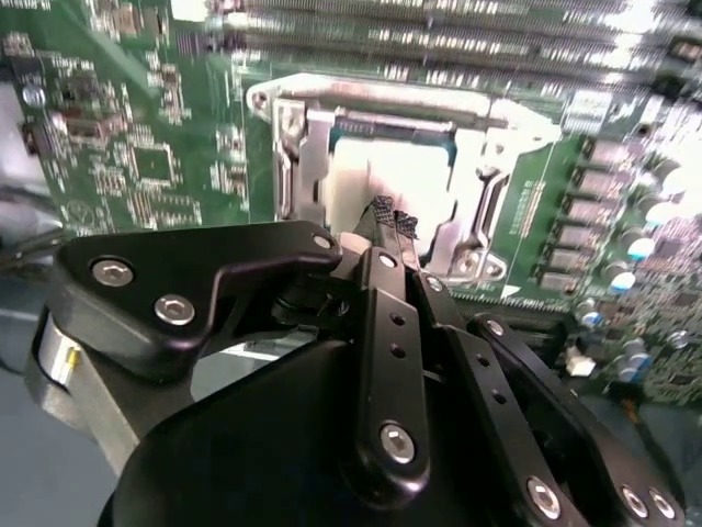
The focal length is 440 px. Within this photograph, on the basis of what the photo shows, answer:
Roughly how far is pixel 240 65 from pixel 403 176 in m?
0.066

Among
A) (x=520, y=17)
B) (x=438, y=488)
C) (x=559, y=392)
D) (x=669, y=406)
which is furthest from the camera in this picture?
(x=669, y=406)

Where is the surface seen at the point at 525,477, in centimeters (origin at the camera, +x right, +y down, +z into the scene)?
(2.7, 3.3, 6.6)

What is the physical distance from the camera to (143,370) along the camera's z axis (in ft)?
0.225

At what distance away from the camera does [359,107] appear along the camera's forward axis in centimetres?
14.3

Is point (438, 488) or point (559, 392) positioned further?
point (559, 392)

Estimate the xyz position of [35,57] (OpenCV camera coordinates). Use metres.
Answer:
(-0.111, -0.072, 0.153)

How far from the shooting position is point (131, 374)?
0.069 m

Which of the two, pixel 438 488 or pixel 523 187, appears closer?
pixel 438 488

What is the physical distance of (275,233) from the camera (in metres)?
0.106

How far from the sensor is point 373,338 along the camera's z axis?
0.082 m

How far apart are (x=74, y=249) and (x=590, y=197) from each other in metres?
0.150

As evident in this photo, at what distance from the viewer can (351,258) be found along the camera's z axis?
0.123 m

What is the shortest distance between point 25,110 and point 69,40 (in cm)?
3.7

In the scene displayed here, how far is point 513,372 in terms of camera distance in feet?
0.348

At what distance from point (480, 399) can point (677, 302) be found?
13.8 cm

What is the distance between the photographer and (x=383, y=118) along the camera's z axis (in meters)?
0.143
